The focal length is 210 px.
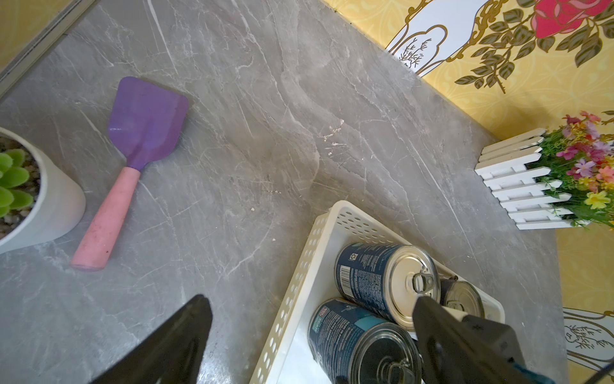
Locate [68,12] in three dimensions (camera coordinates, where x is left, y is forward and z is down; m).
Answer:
(0.315, 0.280, -0.212)

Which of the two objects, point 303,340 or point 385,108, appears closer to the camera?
point 303,340

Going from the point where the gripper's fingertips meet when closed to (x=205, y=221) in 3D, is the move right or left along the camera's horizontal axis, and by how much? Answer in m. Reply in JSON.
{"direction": "left", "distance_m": 0.132}

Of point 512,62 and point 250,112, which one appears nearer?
point 250,112

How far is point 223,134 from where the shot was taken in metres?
0.307

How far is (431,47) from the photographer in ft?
1.598

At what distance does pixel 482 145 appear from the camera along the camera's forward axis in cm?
57.3

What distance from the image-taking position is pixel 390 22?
1.538ft

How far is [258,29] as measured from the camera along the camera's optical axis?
36.6cm

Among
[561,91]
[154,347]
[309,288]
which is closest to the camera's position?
[154,347]

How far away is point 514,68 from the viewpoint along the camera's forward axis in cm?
47.4

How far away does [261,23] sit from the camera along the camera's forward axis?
37.2 cm

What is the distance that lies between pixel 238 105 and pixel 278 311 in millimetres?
282

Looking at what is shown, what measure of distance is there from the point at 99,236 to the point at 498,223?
746 mm

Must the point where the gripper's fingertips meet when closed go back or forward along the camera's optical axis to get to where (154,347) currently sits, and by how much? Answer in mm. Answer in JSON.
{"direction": "back", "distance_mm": 27}

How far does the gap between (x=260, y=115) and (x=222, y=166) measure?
97 mm

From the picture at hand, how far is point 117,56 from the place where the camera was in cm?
27.4

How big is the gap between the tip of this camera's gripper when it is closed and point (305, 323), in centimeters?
23.7

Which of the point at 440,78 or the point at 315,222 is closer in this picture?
the point at 315,222

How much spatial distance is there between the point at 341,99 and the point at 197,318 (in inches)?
15.56

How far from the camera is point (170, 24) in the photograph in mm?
309

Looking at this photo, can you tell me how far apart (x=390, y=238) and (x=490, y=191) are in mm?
432

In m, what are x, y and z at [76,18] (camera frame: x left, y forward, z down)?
(0.287, 0.265, -0.194)

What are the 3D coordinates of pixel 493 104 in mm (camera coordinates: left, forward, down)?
(-483, 560, -199)

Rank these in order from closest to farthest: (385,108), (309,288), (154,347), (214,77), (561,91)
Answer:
(154,347) → (309,288) → (214,77) → (385,108) → (561,91)

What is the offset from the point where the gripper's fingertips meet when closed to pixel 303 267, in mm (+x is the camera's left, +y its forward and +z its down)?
(6, 178, 46)

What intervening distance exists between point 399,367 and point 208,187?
0.289 metres
